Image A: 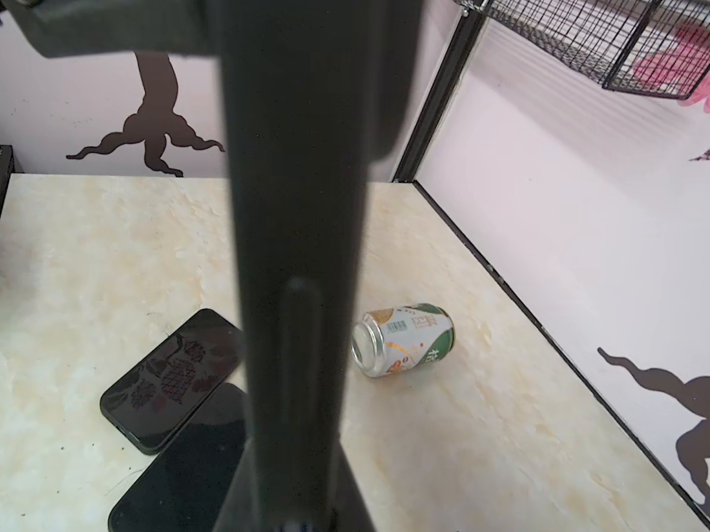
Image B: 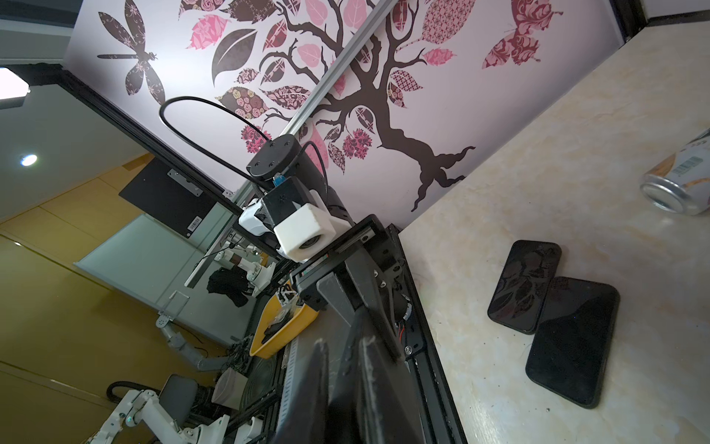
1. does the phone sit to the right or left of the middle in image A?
left
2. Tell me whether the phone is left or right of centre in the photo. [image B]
right
